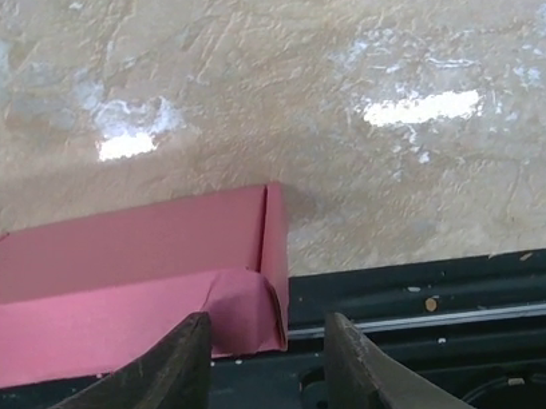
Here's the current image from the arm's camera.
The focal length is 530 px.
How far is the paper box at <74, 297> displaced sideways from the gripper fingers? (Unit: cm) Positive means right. -5.7
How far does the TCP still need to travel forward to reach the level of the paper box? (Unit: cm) 0.9
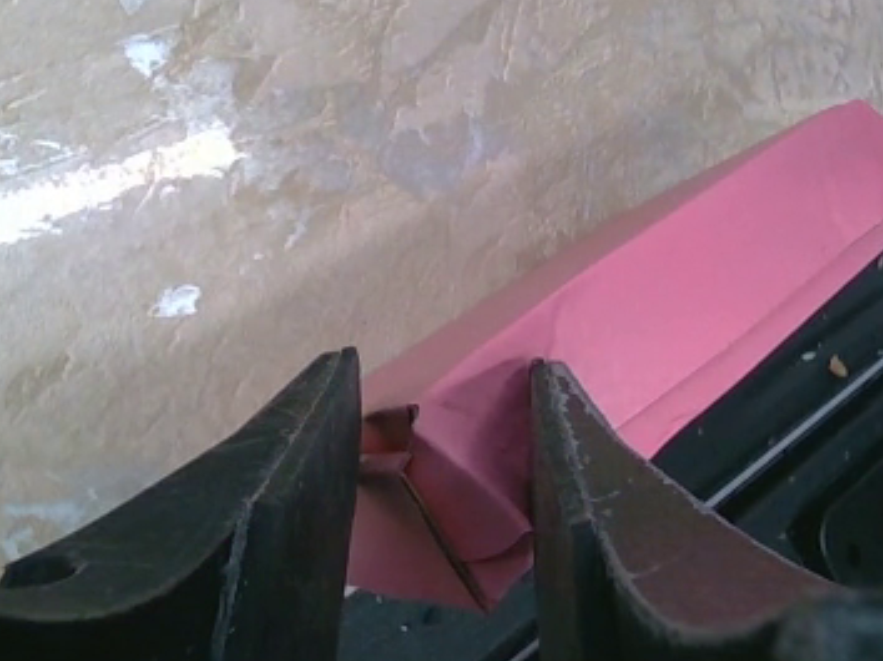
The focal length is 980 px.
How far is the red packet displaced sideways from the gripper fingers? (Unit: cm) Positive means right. 3.6
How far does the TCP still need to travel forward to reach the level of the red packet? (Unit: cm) 1.7
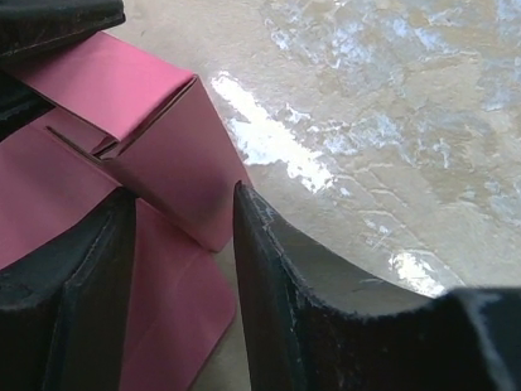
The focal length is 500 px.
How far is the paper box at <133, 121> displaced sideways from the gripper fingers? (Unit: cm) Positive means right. -0.9
